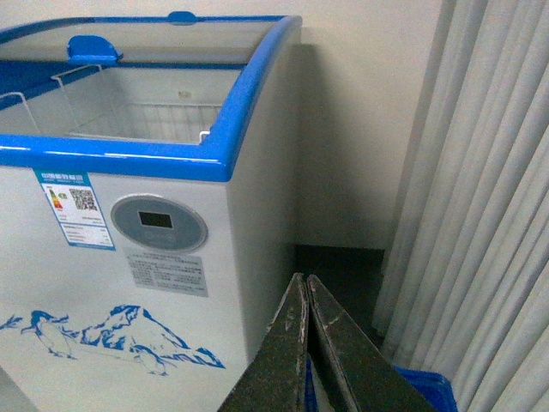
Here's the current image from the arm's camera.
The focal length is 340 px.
which farther the surface at (325, 330) vs the surface at (505, 87) ... The surface at (505, 87).
which farther the surface at (67, 355) vs the surface at (516, 144) ... The surface at (67, 355).
which farther the surface at (124, 54) vs the surface at (50, 172) ... The surface at (124, 54).
range to the surface at (198, 348) ... 520 millimeters.
range the surface at (325, 330) to the surface at (516, 144) ... 473 millimeters.
